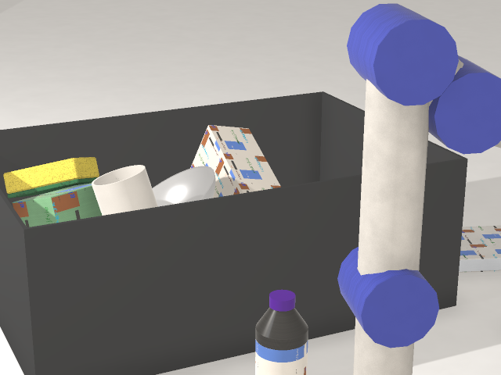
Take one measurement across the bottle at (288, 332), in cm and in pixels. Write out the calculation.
Real span ≈ 6.0 cm
Edges: (255, 332), (308, 332)
Apparent span = 308 − 255 = 53 px
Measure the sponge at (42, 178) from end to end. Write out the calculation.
Real span ≈ 13.0 cm
Edges: (5, 186), (97, 167)
Apparent span = √((97 − 5)² + (186 − 167)²) = 94 px
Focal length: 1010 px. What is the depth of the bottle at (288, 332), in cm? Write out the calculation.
Distance from the camera = focal length × real span / apparent span = 1010 × 6.0 / 53 = 114.3 cm
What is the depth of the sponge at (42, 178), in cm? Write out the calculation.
Distance from the camera = focal length × real span / apparent span = 1010 × 13.0 / 94 = 139.7 cm
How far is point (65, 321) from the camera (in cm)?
117.1
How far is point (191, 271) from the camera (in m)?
1.223
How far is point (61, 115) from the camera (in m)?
2.361
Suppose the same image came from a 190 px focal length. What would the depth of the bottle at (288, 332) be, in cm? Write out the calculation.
Distance from the camera = focal length × real span / apparent span = 190 × 6.0 / 53 = 21.5 cm
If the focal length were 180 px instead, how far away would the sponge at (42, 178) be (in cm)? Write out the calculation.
Distance from the camera = focal length × real span / apparent span = 180 × 13.0 / 94 = 24.9 cm
